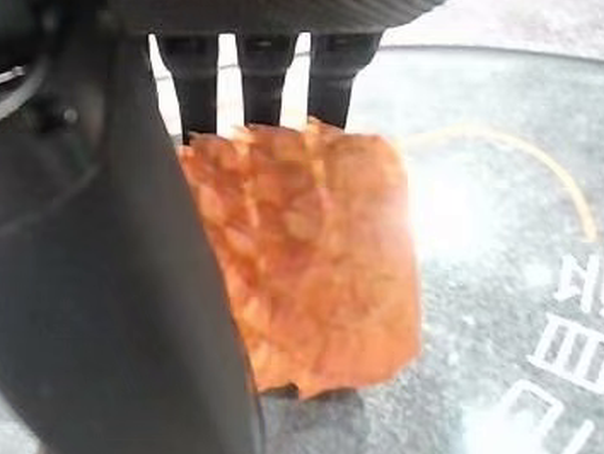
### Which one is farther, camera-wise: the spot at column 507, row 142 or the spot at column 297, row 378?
The spot at column 507, row 142, I'd say.

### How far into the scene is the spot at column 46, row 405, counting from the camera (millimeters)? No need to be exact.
Looks like 60 millimeters.

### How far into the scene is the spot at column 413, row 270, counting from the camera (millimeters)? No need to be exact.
About 121 millimeters.

